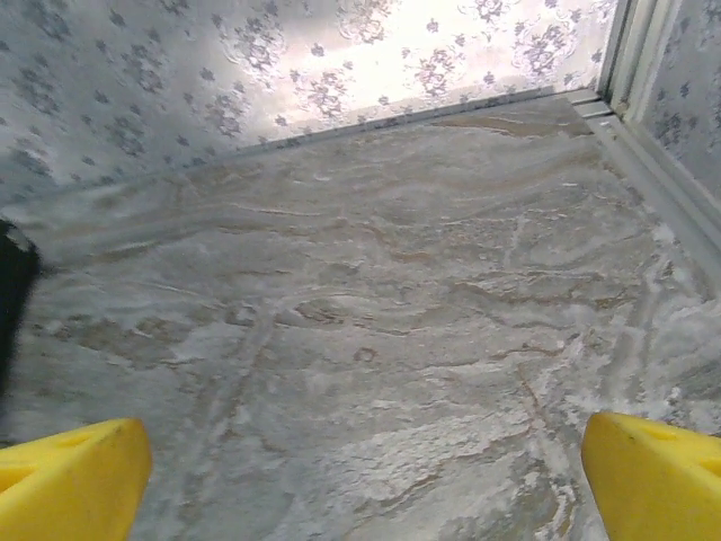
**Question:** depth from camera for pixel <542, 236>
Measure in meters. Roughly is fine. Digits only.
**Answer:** 0.33

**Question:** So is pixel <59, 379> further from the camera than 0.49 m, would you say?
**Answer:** No.

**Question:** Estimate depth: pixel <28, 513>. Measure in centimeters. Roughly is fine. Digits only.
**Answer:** 6

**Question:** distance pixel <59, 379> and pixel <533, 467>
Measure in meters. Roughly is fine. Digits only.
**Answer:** 0.33

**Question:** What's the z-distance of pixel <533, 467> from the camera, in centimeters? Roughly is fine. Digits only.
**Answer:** 23

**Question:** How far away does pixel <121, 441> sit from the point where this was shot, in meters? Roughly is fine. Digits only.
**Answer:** 0.08

